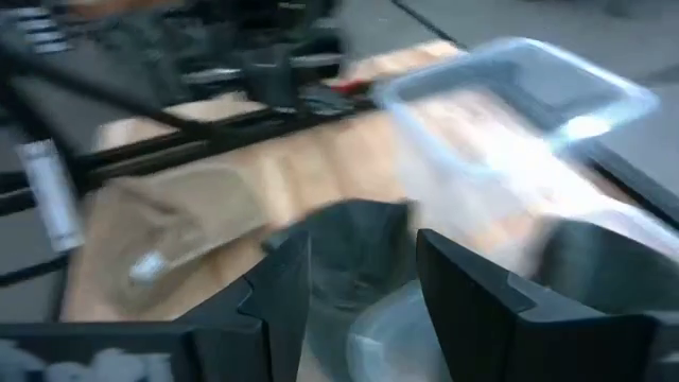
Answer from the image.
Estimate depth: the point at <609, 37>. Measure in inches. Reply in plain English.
Depth: 94.6 inches.

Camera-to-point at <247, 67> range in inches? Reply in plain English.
It's about 13.8 inches away.

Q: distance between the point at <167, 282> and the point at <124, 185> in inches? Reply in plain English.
Best guess: 6.1 inches.

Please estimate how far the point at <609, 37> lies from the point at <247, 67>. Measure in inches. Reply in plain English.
Close to 118.8 inches.

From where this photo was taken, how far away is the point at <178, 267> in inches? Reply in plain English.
Roughly 15.7 inches.

